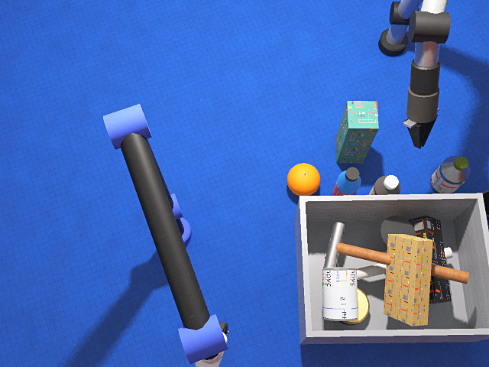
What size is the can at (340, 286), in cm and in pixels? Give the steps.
True size ~ 10.9 cm
Opposite edges: (340, 267), (340, 320)
Size in the image = 320 - 267 = 53 px
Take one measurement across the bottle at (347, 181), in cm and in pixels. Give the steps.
True size ~ 5.4 cm
Opposite edges: (336, 181), (360, 181)
Size in the image = 360 - 336 = 24 px
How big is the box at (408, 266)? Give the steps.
True size ~ 18.5 cm
Opposite edges: (405, 323), (410, 235)
Size in the image = sqrt((410 - 405)**2 + (323 - 235)**2) = 88 px
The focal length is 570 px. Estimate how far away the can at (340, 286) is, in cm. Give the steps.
Distance = focal length * true size / size in the image = 570 * 10.9 / 53 = 117.2 cm
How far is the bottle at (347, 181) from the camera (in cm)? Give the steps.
Distance = focal length * true size / size in the image = 570 * 5.4 / 24 = 128.2 cm
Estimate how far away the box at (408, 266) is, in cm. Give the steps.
Distance = focal length * true size / size in the image = 570 * 18.5 / 88 = 119.8 cm
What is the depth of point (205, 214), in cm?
142.4
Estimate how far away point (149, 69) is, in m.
1.57
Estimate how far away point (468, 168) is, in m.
1.34
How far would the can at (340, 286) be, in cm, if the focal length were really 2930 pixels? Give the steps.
Distance = focal length * true size / size in the image = 2930 * 10.9 / 53 = 602.6 cm
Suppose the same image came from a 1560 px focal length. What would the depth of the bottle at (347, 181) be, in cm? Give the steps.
Distance = focal length * true size / size in the image = 1560 * 5.4 / 24 = 351.0 cm
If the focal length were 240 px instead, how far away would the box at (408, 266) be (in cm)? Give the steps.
Distance = focal length * true size / size in the image = 240 * 18.5 / 88 = 50.5 cm
